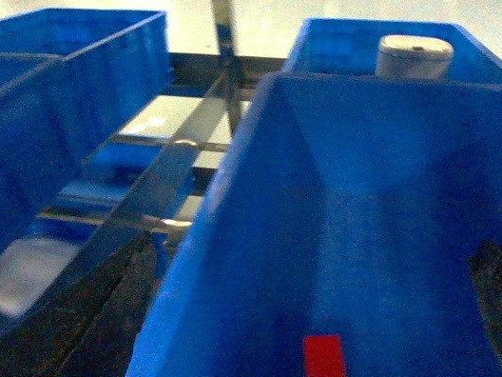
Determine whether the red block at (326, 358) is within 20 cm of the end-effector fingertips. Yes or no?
No.
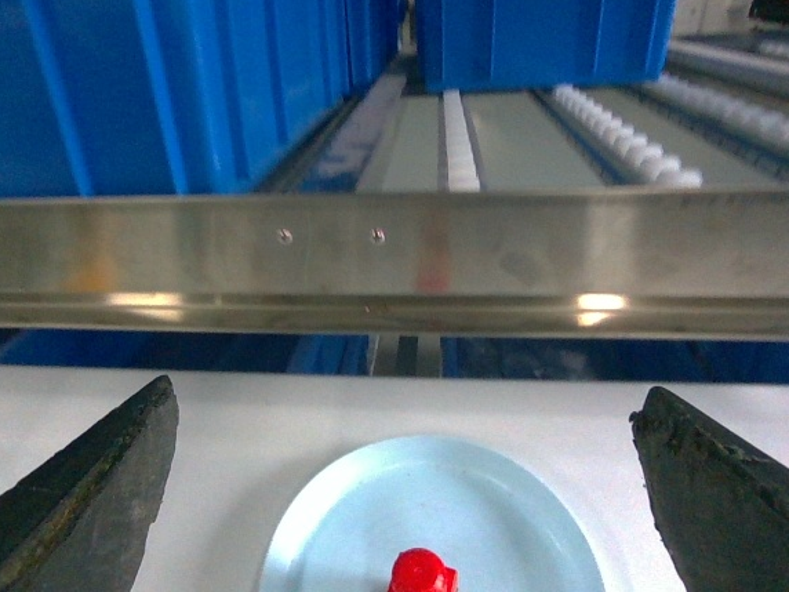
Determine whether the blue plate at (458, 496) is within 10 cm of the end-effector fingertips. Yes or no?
No.
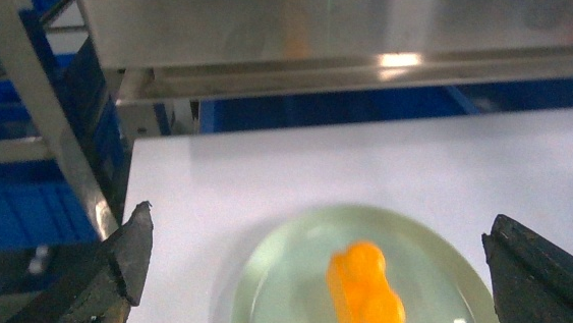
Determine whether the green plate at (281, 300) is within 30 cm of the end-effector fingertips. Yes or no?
Yes.
